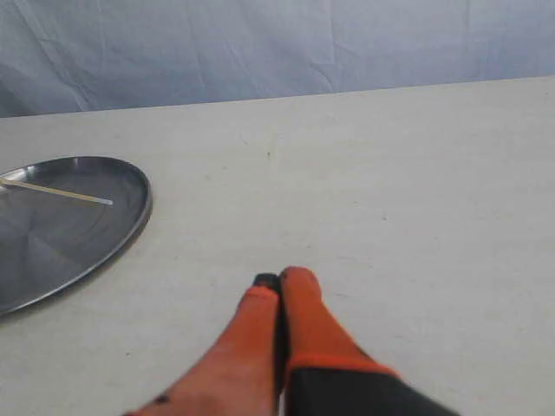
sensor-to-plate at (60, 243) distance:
434 mm
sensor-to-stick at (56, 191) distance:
514 mm
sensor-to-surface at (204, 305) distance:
352 mm
